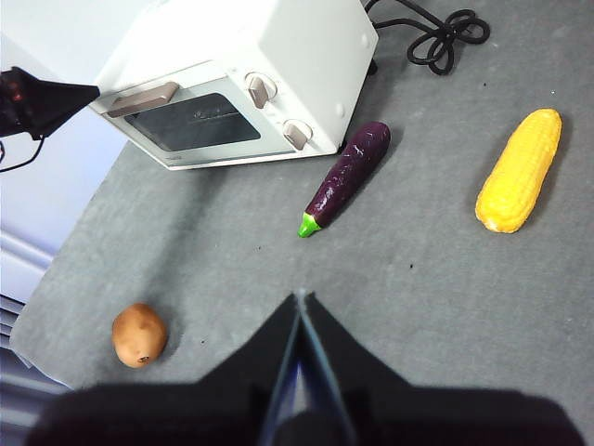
> Given 40 cm, is the table located at (233, 269) nearer the camera than that? Return a boolean.
False
> the yellow corn cob located at (520, 169) further from lens than the potato located at (140, 335)
Return a boolean.
False
> I want the depth gap: how far behind the spot at (540, 61) is the spot at (394, 55), in cm?
14.6
> Determine the distance from the table located at (233, 269) to the spot at (275, 19). (in cm)
30.9
> Between the spot at (95, 169) and the spot at (492, 125), which is nearer the lens?
spot at (492, 125)
> Estimate depth: the spot at (275, 19). (in cm)
42.2
